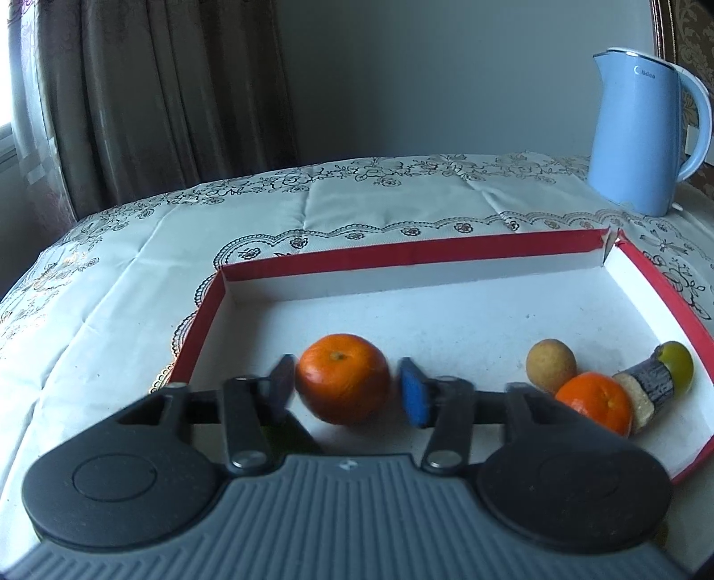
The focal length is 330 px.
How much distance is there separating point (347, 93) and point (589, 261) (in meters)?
1.024

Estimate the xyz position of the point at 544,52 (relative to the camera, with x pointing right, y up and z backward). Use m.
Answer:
(0.610, 0.717, -0.709)

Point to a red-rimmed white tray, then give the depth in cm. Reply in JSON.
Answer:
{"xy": [414, 254], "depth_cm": 22.3}

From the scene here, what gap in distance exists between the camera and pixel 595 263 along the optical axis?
8.83 inches

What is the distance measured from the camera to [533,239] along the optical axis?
219 mm

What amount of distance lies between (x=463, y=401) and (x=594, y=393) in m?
0.081

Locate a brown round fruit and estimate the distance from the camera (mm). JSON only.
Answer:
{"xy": [551, 366], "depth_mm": 141}

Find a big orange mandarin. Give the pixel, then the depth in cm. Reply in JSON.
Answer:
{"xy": [342, 379], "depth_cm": 13.5}

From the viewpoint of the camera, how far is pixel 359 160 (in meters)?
0.499

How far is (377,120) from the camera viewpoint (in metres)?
1.033

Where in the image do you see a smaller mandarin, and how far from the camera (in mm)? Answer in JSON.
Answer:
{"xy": [595, 403], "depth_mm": 107}

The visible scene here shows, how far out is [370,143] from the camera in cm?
109.2

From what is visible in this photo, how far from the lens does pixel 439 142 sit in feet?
3.341

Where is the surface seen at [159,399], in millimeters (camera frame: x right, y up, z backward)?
(-55, -34, -82)

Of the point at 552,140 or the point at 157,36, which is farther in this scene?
the point at 552,140

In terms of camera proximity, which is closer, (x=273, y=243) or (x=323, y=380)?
(x=323, y=380)

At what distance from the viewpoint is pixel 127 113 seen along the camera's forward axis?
21.44 inches

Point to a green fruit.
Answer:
(678, 366)

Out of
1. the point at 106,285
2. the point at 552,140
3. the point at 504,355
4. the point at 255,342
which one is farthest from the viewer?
the point at 552,140

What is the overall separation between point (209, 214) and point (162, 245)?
77 mm

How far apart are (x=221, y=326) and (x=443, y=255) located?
0.157m

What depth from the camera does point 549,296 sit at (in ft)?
0.687
